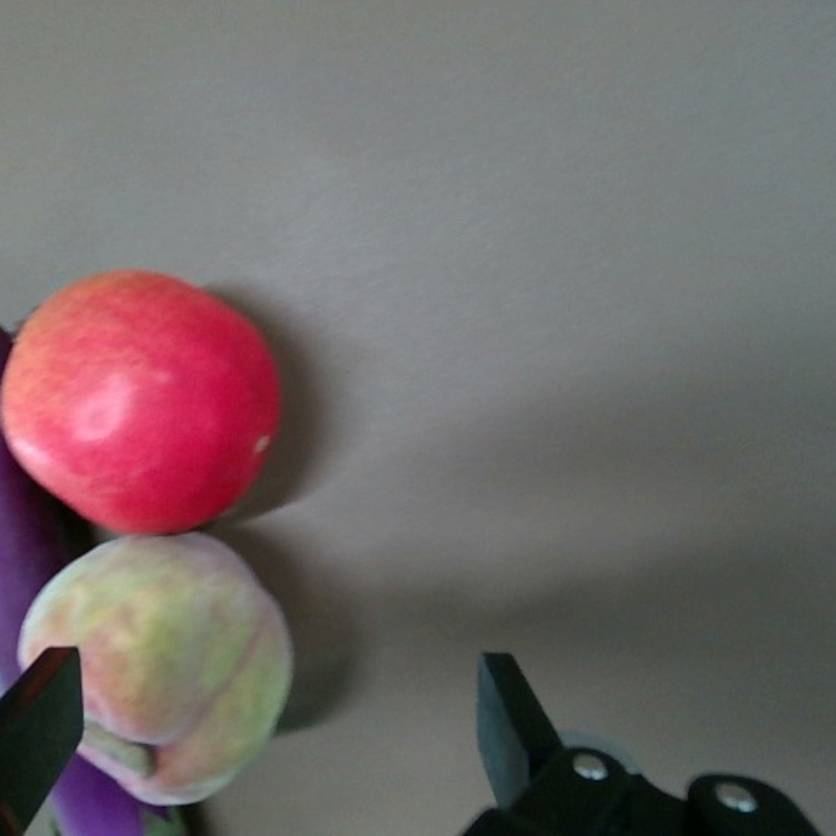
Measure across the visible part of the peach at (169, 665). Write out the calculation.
True span ~ 7.7 cm
Endpoints: (92, 549), (239, 770)
Span in the image = sqrt((239 - 92)**2 + (770 - 549)**2) = 265 px
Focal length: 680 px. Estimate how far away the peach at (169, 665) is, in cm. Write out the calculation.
Depth = focal length * true span / span in the image = 680 * 7.7 / 265 = 19.8 cm
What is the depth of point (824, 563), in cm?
19.4
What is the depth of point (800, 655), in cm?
19.7
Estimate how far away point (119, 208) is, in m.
0.247
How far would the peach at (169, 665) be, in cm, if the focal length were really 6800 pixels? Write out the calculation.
Depth = focal length * true span / span in the image = 6800 * 7.7 / 265 = 197.6 cm
